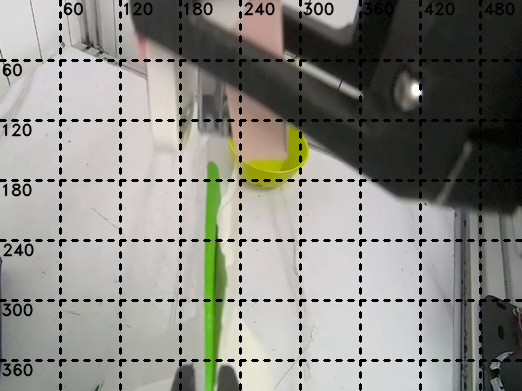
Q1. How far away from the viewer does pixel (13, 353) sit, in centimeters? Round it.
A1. Approximately 34 centimeters.

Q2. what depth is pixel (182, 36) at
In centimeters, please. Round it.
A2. 9 centimeters or so.

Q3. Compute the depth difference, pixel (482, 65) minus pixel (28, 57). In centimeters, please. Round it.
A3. Depth difference is -52 centimeters.

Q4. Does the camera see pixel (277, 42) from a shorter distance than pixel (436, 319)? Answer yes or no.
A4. Yes

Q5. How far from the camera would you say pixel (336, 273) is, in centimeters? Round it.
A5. Approximately 48 centimeters.

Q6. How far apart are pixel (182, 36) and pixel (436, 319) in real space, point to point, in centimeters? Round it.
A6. It's about 47 centimeters.

